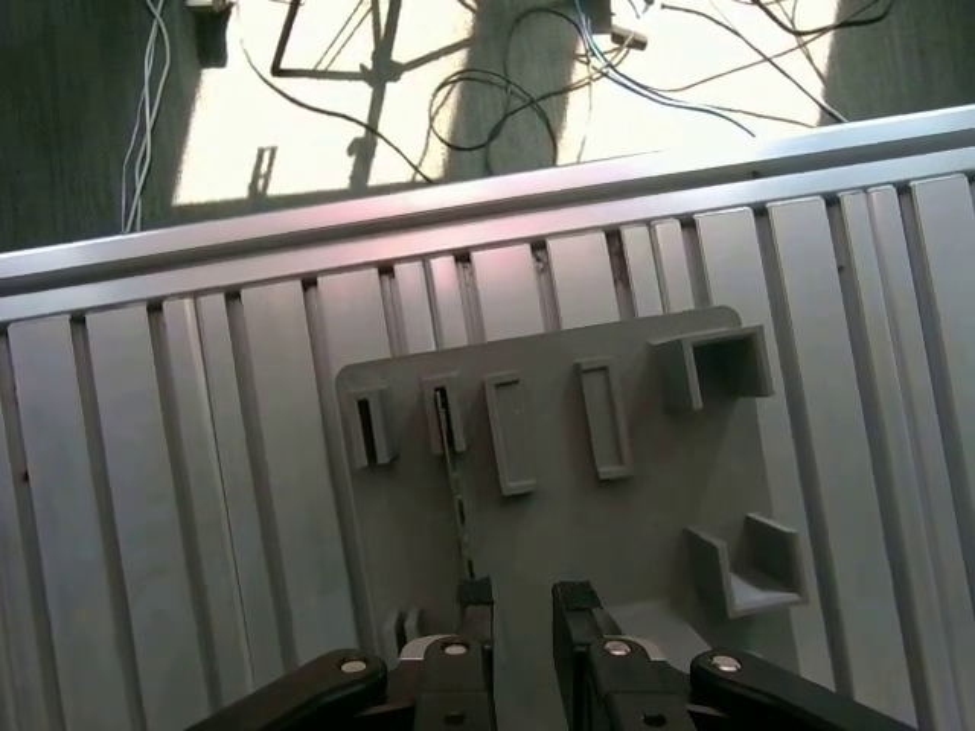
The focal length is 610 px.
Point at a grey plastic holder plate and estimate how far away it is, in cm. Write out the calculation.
Pixel: (587, 468)
Endpoints: (362, 559), (768, 493)
Apparent span = √((768 - 362)² + (559 - 493)²) = 411 px
Actual span ≈ 20.6 cm
Depth = focal length × actual span / apparent span = 610 × 20.6 / 411 = 30.6 cm
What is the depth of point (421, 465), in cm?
29.8
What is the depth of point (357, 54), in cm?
115.4
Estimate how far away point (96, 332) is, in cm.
30.4
